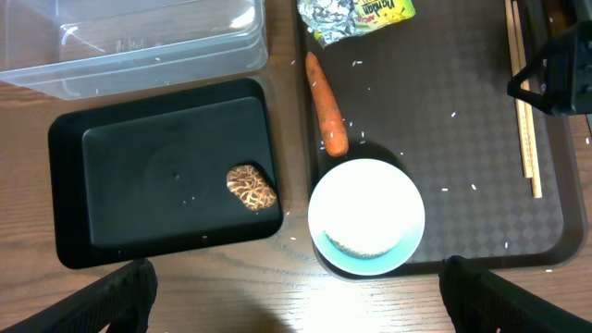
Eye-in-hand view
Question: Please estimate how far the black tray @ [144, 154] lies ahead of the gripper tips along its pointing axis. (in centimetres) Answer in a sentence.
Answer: The forward distance from the fingertips along the gripper's pointing direction to the black tray @ [144, 154] is 28.5 centimetres.

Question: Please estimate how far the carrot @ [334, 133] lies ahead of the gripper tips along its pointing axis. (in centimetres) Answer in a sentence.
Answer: The forward distance from the fingertips along the gripper's pointing direction to the carrot is 25.4 centimetres.

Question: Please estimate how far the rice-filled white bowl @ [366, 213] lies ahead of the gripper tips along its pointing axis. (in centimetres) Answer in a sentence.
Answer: The forward distance from the fingertips along the gripper's pointing direction to the rice-filled white bowl is 21.7 centimetres.

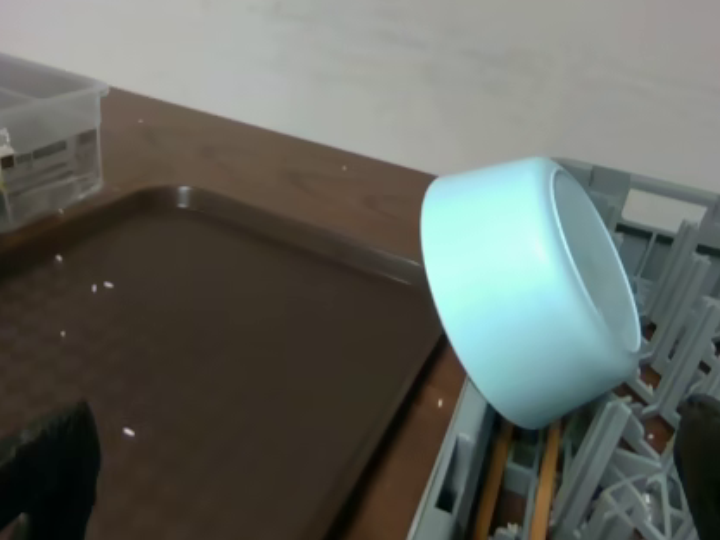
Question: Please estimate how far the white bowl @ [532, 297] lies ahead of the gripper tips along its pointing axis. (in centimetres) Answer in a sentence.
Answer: The forward distance from the fingertips along the gripper's pointing direction to the white bowl is 10.0 centimetres.

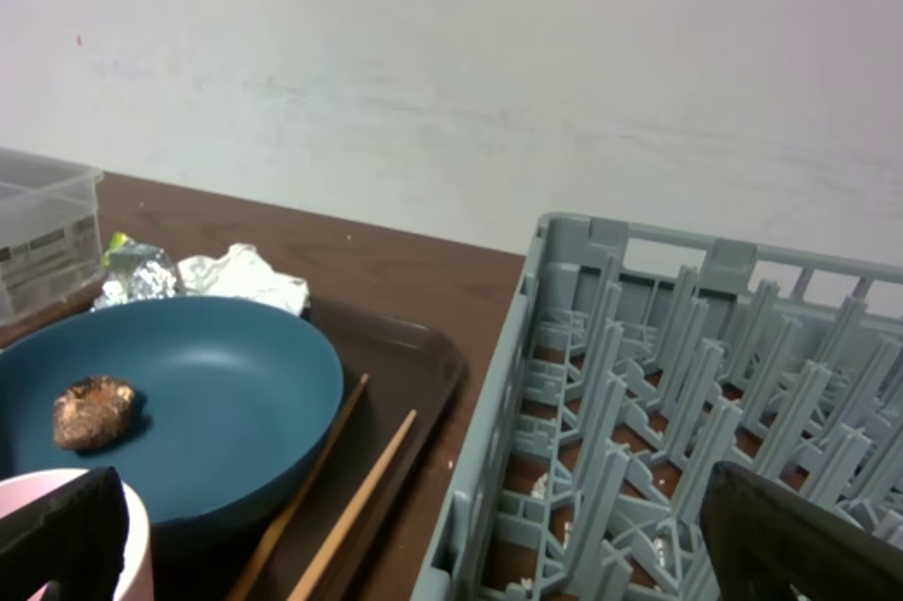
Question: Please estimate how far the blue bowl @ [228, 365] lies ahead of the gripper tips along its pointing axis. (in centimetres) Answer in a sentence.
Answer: The forward distance from the fingertips along the gripper's pointing direction to the blue bowl is 26.2 centimetres.

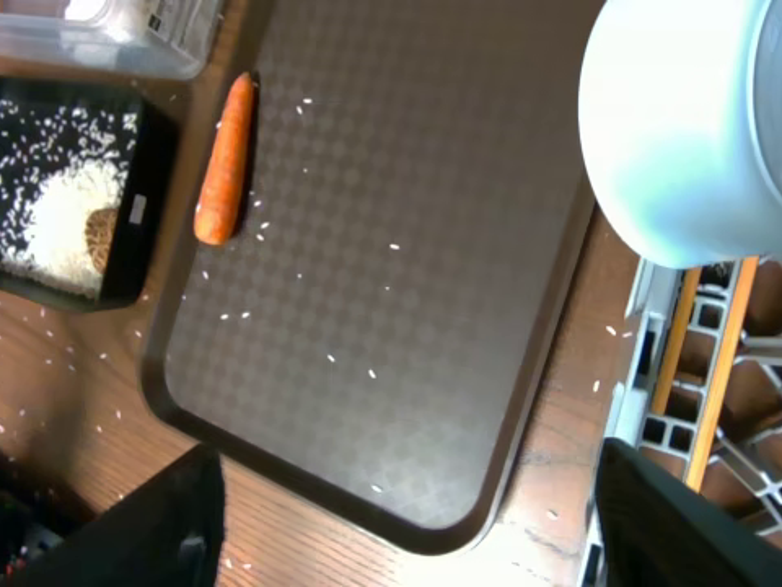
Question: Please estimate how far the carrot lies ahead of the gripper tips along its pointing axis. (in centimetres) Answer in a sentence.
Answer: The forward distance from the fingertips along the gripper's pointing direction to the carrot is 32.4 centimetres.

